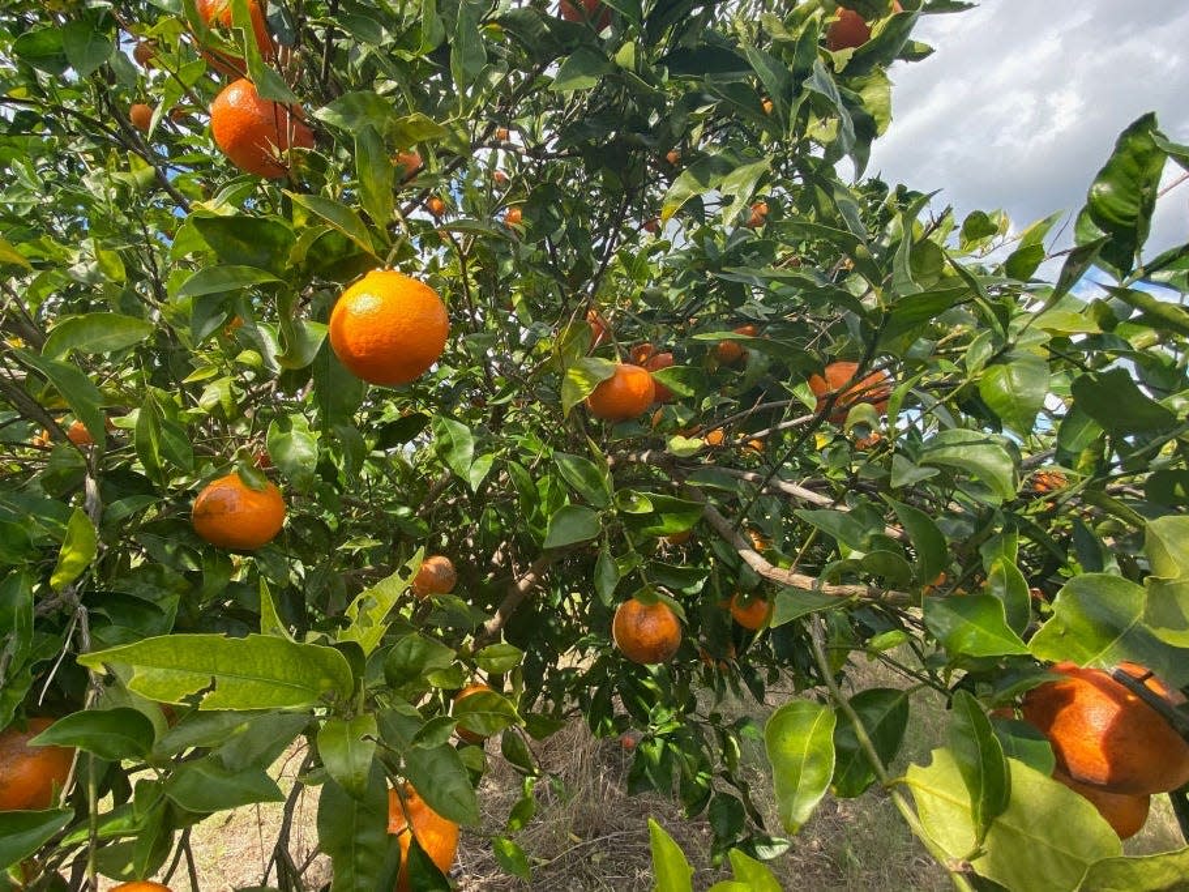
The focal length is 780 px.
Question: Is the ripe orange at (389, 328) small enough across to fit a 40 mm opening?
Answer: nope

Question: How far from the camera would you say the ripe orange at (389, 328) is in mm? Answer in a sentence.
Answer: Its depth is about 447 mm.

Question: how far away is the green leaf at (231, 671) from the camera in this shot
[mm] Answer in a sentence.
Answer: The depth is 312 mm.

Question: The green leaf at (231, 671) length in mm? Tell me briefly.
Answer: Maybe 111 mm.

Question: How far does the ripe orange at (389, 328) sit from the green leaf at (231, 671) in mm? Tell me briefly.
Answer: Estimated: 209 mm.

